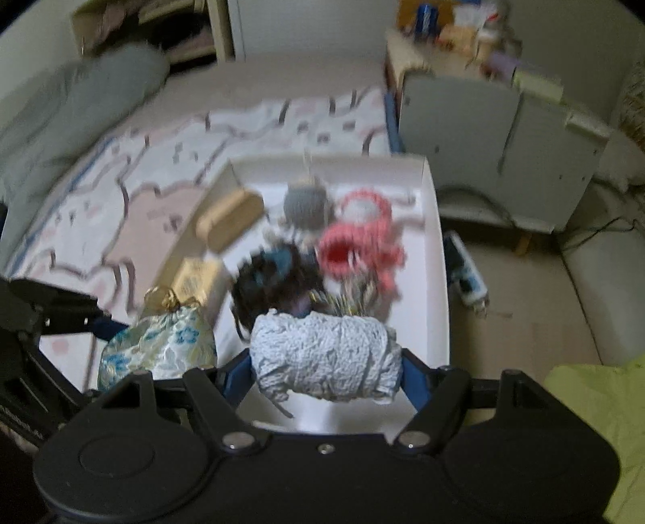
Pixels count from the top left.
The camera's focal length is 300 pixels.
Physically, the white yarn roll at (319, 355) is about 2.4 inches in length.
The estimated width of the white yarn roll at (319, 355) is 1.4 inches.
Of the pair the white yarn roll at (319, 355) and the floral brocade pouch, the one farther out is the floral brocade pouch.
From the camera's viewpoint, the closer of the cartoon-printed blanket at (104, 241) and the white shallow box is the white shallow box.
